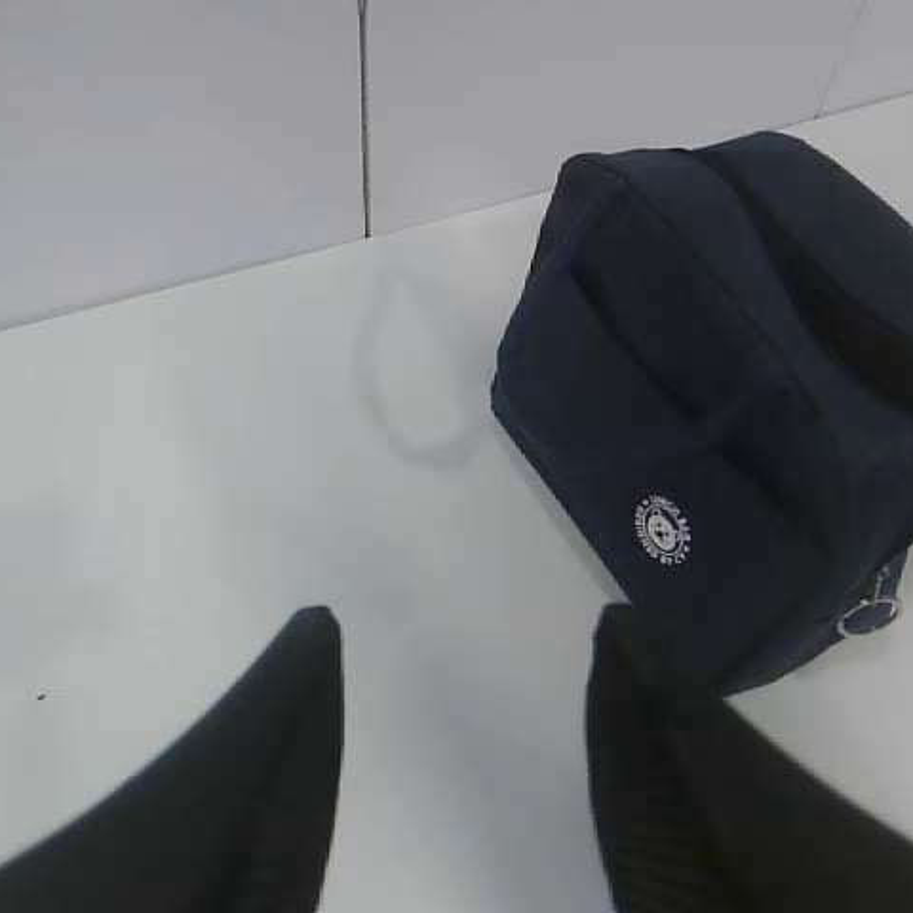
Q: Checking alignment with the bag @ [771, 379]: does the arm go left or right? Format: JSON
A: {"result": "right"}
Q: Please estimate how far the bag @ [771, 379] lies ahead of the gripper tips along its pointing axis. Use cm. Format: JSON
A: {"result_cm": 23.4}
